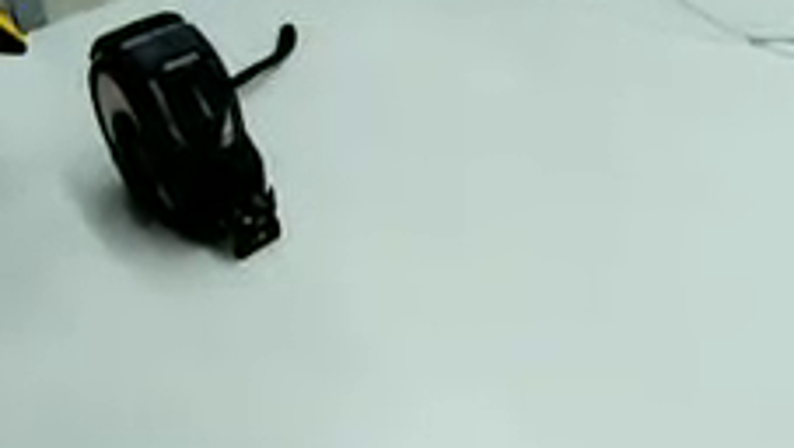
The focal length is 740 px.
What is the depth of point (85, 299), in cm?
28.1
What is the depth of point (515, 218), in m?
0.302
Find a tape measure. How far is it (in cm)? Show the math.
Location: (173, 120)
Edge pixels: (176, 230), (195, 28)
Apparent size = √((195 - 176)² + (230 - 28)²) = 203 px
True size ≈ 8.6 cm
Distance from the camera = focal length × true size / apparent size = 740 × 8.6 / 203 = 31.3 cm
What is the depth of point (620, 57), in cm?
41.7
